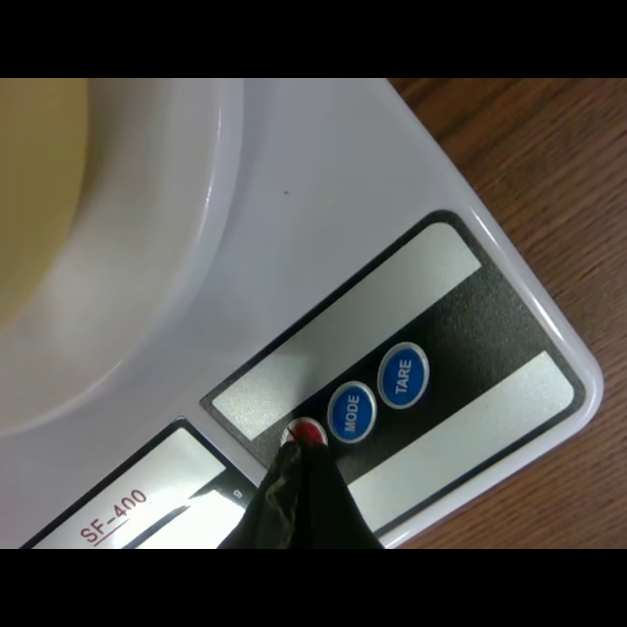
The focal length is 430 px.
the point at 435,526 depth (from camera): 12.1 centimeters.
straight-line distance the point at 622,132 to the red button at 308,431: 10.0 centimeters.
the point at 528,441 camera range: 9.7 centimeters.
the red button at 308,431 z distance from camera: 9.8 centimeters.
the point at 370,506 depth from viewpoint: 10.4 centimeters.
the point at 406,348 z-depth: 9.2 centimeters.
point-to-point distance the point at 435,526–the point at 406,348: 6.2 centimeters.
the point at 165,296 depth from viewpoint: 8.2 centimeters.
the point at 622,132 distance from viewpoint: 9.7 centimeters.
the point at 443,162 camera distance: 8.3 centimeters.
